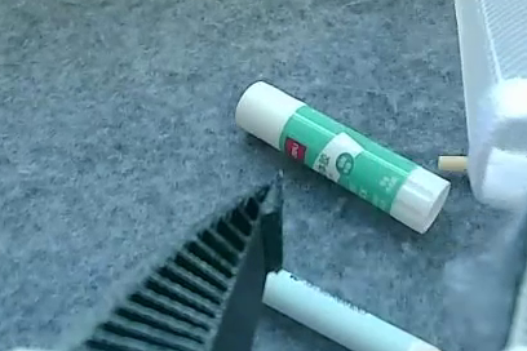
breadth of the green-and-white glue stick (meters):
0.019
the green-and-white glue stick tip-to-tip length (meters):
0.084
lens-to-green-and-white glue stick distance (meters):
0.190
